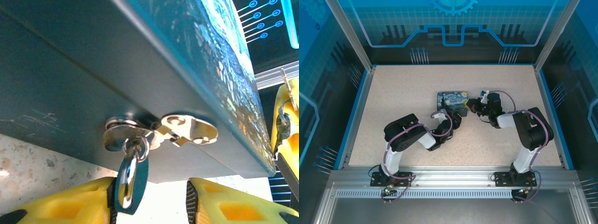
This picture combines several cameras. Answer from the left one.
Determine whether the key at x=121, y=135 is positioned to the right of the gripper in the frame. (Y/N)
N

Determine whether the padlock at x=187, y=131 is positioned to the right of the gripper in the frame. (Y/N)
Y

